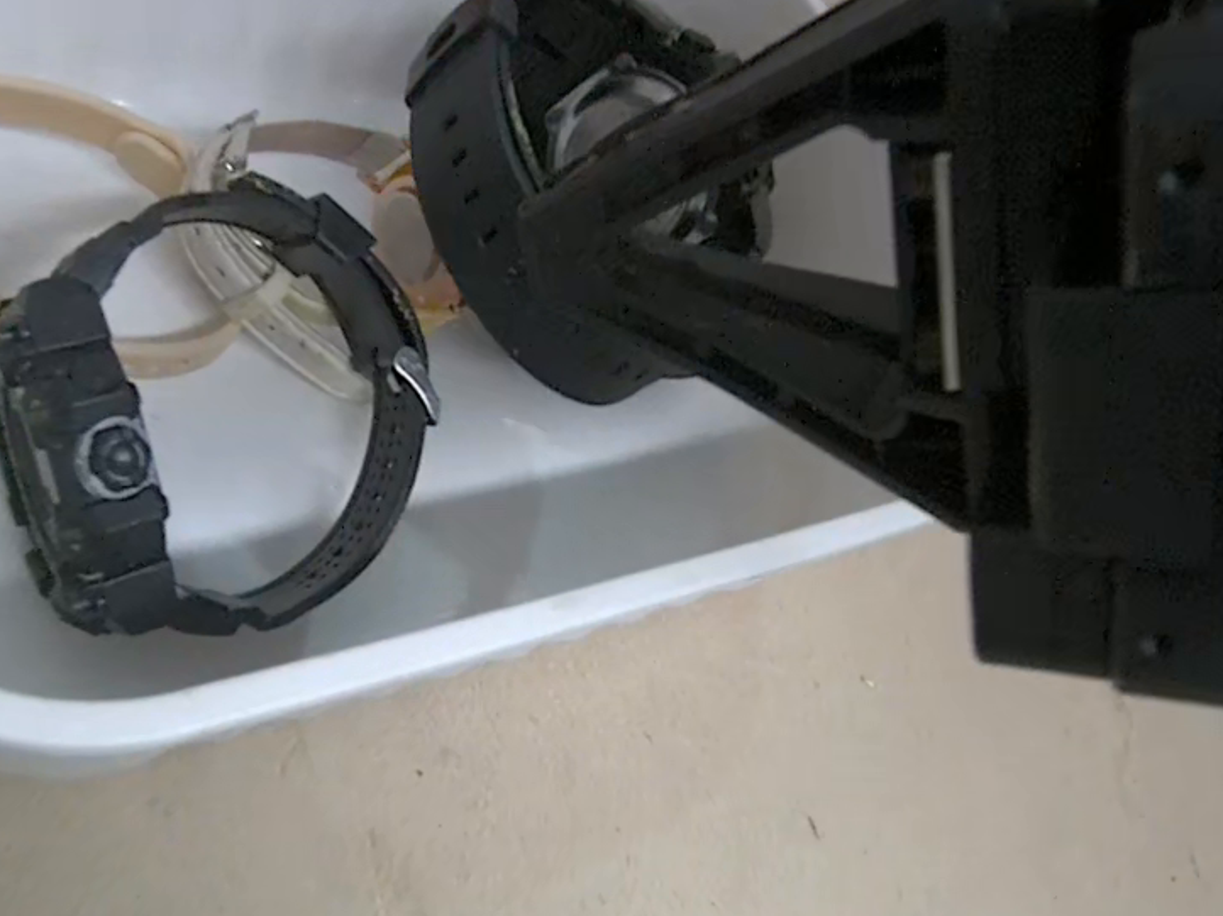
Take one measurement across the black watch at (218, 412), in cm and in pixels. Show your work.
Physical span: about 7.8 cm
Endpoints: (6, 477), (423, 351)
Span in pixels = sqrt((423 - 6)^2 + (477 - 351)^2) = 436 px
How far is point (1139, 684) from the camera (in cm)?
12.2
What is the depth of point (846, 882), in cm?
25.4
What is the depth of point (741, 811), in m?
0.25
